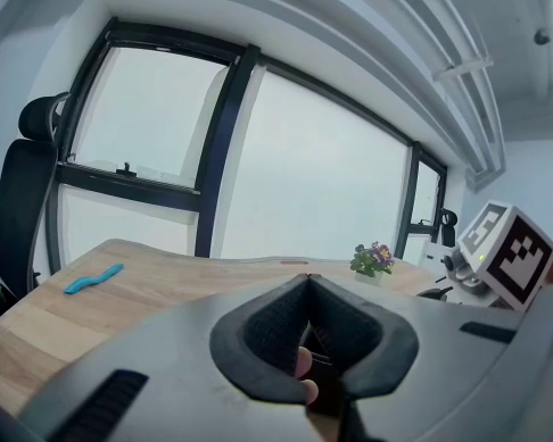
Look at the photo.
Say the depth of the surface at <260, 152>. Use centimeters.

Approximately 90.8 cm.

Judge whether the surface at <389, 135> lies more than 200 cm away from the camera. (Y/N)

N

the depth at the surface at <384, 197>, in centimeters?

Depth: 127.3 cm.

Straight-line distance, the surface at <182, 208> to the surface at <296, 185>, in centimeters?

The distance is about 63.3 cm.

